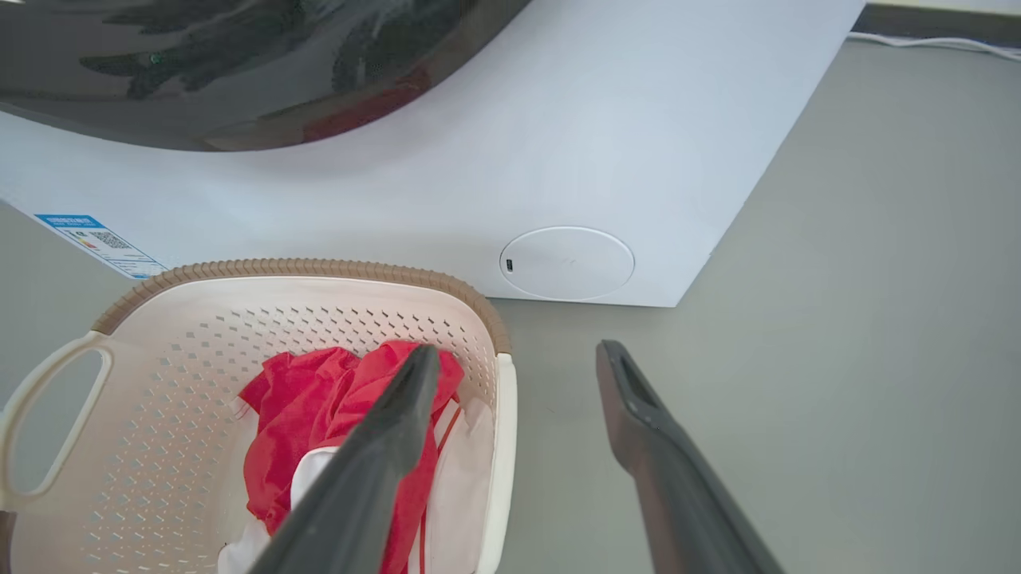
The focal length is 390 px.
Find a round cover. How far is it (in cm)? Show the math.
Location: (566, 262)
Opposite edges: (499, 263), (634, 263)
Apparent size = 634 - 499 = 135 px
Actual size ≈ 10.1 cm
Depth = focal length · actual size / apparent size = 390 · 10.1 / 135 = 29.2 cm
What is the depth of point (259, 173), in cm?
25.0
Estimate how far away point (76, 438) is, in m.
0.235
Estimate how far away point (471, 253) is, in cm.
30.0
